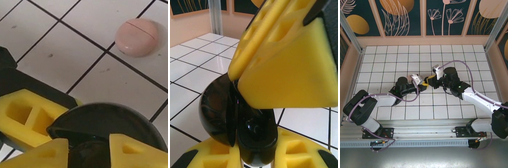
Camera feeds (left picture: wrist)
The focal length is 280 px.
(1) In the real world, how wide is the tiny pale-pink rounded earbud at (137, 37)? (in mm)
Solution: Best guess: 50 millimeters.
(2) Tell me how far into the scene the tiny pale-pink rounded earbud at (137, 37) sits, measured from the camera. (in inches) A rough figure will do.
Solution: 13 inches, roughly.
